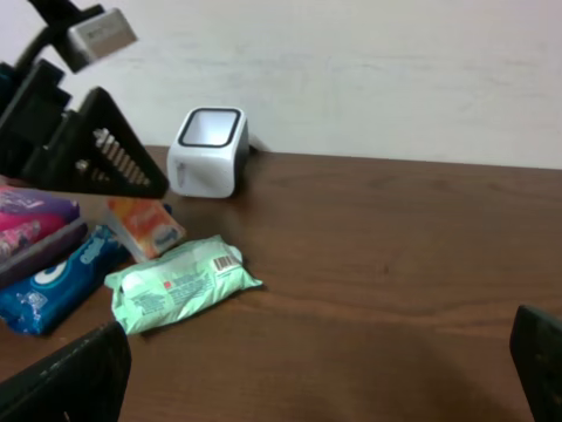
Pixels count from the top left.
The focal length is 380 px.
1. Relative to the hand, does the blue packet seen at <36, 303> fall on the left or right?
Relative to my fingers, the blue packet seen at <36, 303> is on my left.
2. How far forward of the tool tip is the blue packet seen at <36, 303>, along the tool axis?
Looking down the gripper's axis, the fingertips are behind the blue packet seen at <36, 303> by 171 millimeters.
